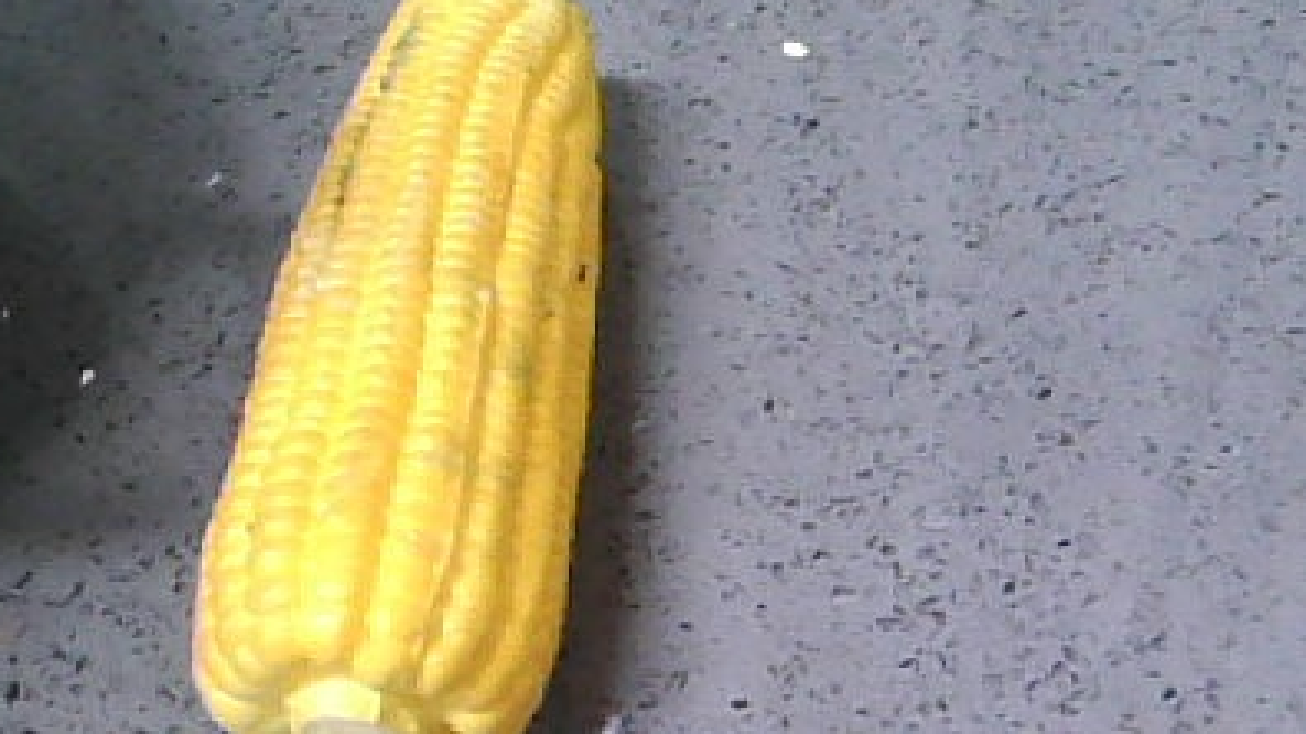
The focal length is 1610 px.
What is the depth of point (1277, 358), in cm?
28.6
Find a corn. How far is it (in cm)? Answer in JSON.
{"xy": [391, 517], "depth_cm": 21.6}
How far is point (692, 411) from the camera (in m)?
0.285
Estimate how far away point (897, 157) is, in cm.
32.2
